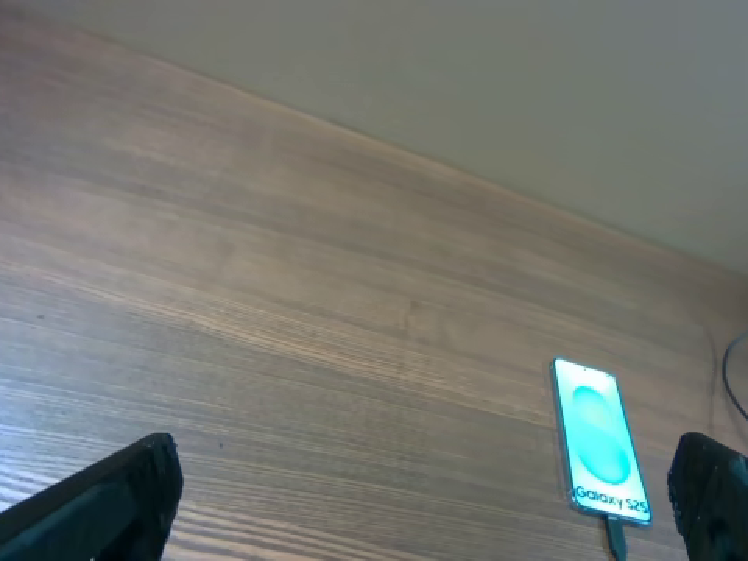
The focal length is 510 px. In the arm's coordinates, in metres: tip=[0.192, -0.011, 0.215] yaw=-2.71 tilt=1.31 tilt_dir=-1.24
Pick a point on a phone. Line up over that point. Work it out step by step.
Phone: at (600, 451)
Going straight down, the gripper lands: below the picture
Error right in the picture ≈ 0.242 m
Error up in the picture ≈ 0.168 m
Picture right, in the arm's axes = (cos(yaw), sin(yaw)) = (cos(-2.71), sin(-2.71)) = (-0.908, -0.418)
Picture up, in the arm's axes = (-sin(yaw), cos(yaw)) = (0.418, -0.908)
Move = error right × picture right + error up × picture up = 0.242 × (-0.908, -0.418) + 0.168 × (0.418, -0.908) = (-0.150, -0.254) m
Target = tip + move = (0.192, -0.011) + (-0.150, -0.254) = (0.042, -0.265) m
Distance to move = √((-0.150)² + (-0.254)²) = 0.295 m
Lined up before the move (within 0.02 m)? 0.295 ≥ 0.02, so no
